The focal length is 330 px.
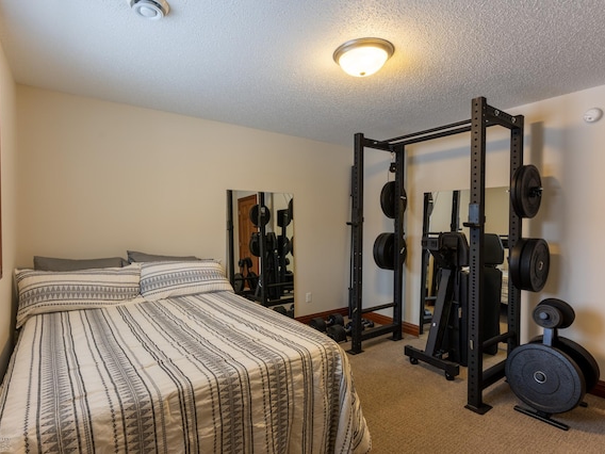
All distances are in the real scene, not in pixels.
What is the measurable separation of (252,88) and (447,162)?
7.11ft

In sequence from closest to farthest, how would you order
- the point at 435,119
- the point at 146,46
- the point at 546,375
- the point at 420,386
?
1. the point at 146,46
2. the point at 546,375
3. the point at 420,386
4. the point at 435,119

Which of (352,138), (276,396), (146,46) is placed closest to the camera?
(276,396)

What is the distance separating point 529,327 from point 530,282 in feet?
2.47

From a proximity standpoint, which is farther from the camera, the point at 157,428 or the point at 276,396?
the point at 276,396

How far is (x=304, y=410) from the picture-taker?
4.81ft

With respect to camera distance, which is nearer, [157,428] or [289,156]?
[157,428]

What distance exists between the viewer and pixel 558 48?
192cm

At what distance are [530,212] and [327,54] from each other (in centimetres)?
188

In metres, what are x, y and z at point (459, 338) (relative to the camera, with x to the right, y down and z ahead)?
(1.41, 1.00, 3.00)

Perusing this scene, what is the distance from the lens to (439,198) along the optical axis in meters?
3.51

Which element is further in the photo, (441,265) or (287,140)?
(287,140)

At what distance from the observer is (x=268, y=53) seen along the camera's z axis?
6.40 feet

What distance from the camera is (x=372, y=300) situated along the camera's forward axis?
430 centimetres

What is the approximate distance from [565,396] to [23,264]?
149 inches

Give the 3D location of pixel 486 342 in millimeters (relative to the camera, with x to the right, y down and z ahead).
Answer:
(1337, 843, 2446)

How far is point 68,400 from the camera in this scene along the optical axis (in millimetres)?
1049

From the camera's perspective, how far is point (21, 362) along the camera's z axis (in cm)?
133

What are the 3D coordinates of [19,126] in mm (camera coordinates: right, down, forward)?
(-2104, -749, 2340)

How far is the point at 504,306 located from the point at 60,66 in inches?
158

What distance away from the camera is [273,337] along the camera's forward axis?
1.64m

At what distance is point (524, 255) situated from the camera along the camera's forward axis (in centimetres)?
241

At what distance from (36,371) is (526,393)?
276 cm
